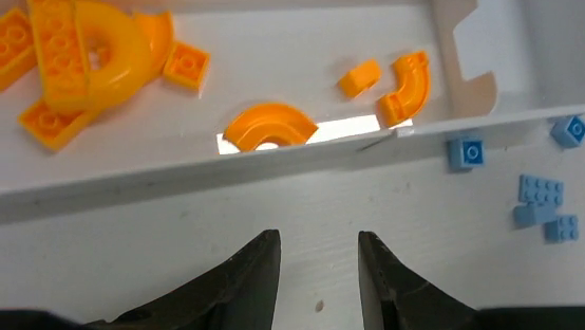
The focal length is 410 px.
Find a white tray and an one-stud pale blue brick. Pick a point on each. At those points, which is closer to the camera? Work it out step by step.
White tray: pixel (282, 29), depth ≈ 20.4 cm
One-stud pale blue brick: pixel (568, 132), depth ≈ 25.2 cm
Depths: 20.4 < 25.2
Closer: white tray
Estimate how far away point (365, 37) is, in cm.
21.8
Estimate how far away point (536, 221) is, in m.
0.23
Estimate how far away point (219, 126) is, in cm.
19.1
